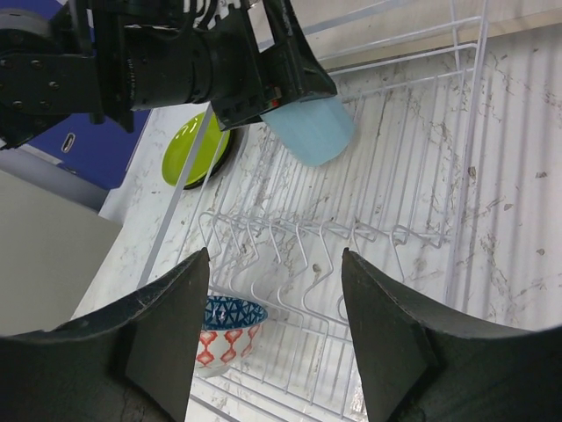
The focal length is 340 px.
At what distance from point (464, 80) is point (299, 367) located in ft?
1.184

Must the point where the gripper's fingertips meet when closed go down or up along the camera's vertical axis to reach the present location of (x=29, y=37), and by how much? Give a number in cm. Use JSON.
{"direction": "up", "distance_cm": 11.7}

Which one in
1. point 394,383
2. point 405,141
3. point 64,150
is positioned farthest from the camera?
point 64,150

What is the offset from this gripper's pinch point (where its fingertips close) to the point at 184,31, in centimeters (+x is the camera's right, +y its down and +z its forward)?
(-6.6, -15.0, 9.4)

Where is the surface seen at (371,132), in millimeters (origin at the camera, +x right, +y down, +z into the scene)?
(115, -99, 427)

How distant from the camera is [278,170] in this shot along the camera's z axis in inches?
19.21

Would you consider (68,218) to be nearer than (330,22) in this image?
No

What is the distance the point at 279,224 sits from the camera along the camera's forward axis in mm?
443

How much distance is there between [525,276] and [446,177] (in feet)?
0.389

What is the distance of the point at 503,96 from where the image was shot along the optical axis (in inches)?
13.89

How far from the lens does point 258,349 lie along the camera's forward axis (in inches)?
15.35

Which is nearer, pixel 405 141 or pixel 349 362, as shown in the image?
pixel 349 362

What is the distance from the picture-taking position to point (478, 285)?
0.976 ft

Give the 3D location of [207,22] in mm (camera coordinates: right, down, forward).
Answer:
(-64, -169, 304)

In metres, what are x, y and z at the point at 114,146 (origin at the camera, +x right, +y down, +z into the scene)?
(-0.349, -0.139, 0.723)

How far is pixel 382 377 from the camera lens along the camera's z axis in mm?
93

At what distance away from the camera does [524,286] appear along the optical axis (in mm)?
279

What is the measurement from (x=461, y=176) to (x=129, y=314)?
345 mm

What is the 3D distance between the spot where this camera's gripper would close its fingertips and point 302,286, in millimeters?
253

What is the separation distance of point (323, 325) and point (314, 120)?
0.706ft

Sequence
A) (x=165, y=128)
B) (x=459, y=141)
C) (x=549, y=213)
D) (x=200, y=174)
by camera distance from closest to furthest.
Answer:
1. (x=549, y=213)
2. (x=459, y=141)
3. (x=200, y=174)
4. (x=165, y=128)

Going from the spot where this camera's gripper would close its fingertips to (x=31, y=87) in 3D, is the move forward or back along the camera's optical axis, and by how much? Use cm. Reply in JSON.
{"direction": "forward", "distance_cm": 4.6}

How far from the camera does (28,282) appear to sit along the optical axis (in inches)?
22.62

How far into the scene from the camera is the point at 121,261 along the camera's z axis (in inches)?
24.18

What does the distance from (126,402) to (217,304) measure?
33.8 centimetres

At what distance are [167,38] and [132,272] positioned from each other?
445 mm

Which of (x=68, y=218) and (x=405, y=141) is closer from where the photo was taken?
(x=405, y=141)
